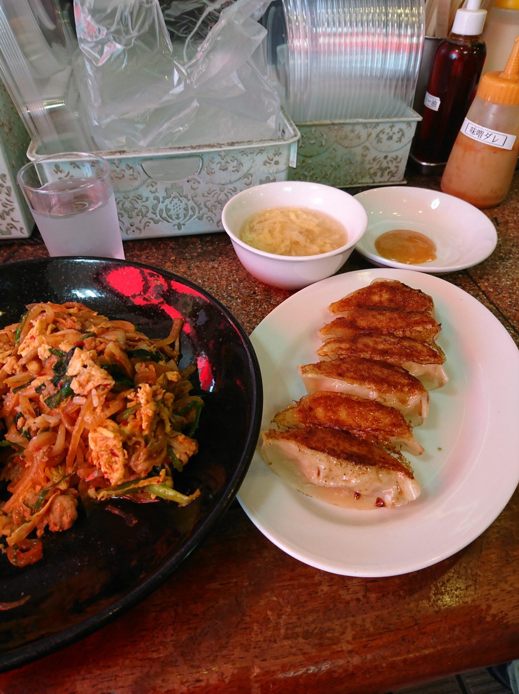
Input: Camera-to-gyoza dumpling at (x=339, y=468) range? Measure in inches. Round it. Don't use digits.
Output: Eleven inches.
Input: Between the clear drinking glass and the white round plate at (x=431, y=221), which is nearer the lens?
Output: The clear drinking glass.
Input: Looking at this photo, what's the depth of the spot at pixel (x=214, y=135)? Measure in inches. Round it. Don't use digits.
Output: Sixteen inches.
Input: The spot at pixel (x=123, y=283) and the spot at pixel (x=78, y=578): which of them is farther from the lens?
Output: The spot at pixel (x=123, y=283).
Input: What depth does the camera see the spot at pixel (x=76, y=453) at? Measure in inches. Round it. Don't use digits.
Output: Ten inches.
